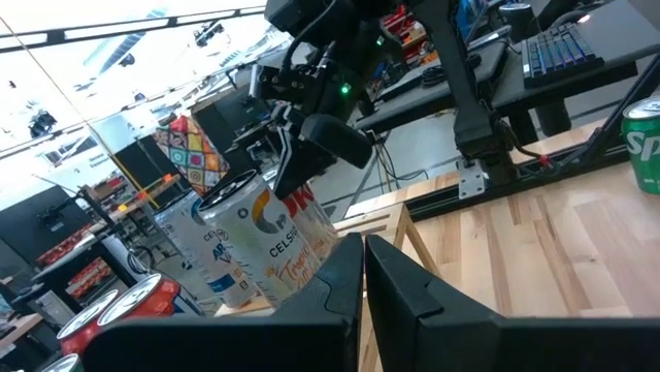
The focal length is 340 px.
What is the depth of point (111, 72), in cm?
458.2
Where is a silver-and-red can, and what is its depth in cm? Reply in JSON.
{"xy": [76, 334], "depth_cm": 26.9}
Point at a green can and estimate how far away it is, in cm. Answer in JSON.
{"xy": [640, 127], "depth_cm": 41.5}
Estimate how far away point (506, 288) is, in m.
0.453
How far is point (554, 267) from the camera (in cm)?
44.2
